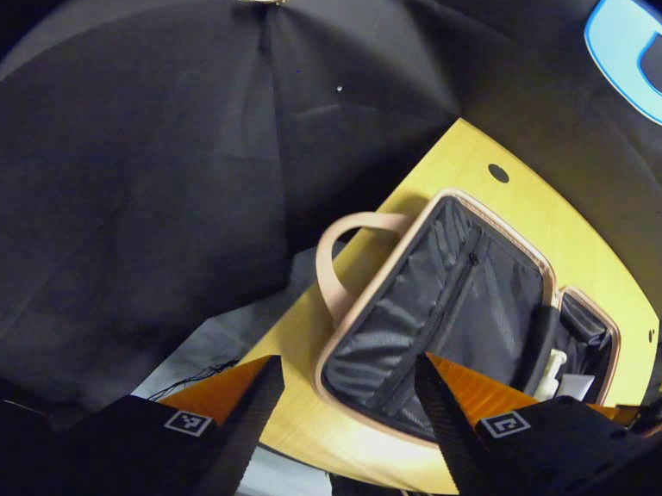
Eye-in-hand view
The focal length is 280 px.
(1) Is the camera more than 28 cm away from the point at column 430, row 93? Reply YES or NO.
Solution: YES
